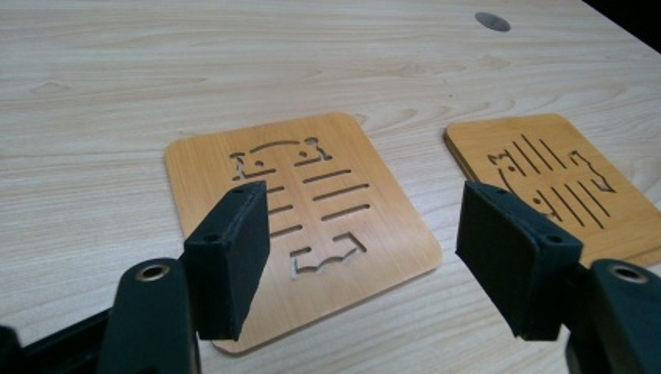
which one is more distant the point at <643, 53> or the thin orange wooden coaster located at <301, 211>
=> My answer is the point at <643, 53>.
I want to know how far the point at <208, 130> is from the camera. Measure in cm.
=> 23.6 cm from the camera.
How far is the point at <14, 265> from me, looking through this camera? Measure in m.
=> Somewhere near 0.161 m.
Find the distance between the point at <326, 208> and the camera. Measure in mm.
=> Maybe 213 mm.
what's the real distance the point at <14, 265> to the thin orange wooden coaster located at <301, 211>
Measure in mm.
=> I'd say 143 mm.
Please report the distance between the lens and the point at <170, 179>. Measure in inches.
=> Roughly 8.0 in from the viewpoint.
